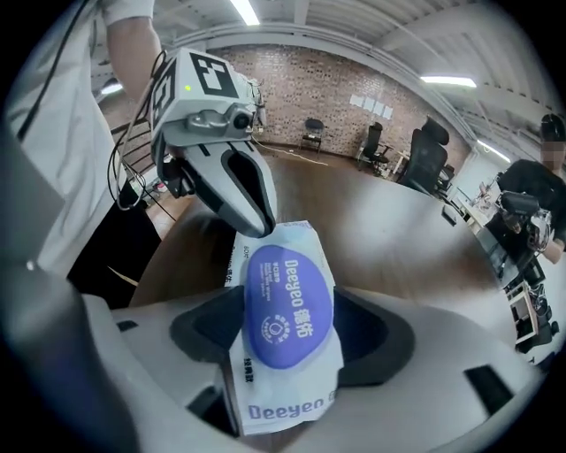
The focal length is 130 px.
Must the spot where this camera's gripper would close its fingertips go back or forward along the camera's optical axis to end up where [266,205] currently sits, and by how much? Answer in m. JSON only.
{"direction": "forward", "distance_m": 0.029}

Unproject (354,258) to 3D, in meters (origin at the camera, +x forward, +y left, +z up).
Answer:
(0.187, -0.108, -0.055)

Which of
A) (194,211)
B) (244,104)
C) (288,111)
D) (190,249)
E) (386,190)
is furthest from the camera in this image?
(288,111)

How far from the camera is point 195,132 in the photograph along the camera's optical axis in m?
0.09

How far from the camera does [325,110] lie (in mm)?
2535

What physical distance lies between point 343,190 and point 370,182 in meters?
0.16

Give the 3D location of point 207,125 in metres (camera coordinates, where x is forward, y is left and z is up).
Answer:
(0.094, 0.068, 0.087)

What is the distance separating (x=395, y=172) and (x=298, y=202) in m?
4.90

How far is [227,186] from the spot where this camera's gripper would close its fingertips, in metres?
0.09

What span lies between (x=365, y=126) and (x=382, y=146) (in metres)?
0.69

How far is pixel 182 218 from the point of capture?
0.20 m

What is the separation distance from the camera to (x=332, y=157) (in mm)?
3117

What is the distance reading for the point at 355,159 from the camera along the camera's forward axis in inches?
130.57

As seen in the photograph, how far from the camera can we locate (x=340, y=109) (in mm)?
2465

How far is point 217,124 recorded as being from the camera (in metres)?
0.10

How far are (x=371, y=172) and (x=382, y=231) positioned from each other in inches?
140.53

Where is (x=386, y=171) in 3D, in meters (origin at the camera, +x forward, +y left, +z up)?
(2.936, -2.782, 1.392)

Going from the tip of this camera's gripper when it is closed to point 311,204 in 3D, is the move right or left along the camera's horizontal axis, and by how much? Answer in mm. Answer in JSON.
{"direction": "right", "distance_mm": 63}

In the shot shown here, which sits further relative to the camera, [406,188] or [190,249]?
[406,188]

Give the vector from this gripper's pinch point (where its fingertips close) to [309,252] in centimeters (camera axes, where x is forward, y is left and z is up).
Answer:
(5.3, -3.9, 1.7)

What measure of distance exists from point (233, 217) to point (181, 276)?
0.12 meters

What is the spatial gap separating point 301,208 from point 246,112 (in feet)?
0.58

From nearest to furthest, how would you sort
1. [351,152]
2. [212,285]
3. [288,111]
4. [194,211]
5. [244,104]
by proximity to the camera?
[244,104] < [212,285] < [194,211] < [288,111] < [351,152]

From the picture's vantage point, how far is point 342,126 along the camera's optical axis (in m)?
2.75

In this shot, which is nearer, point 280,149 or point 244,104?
point 244,104

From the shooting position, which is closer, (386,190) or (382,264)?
(382,264)

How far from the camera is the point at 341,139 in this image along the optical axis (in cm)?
298.8
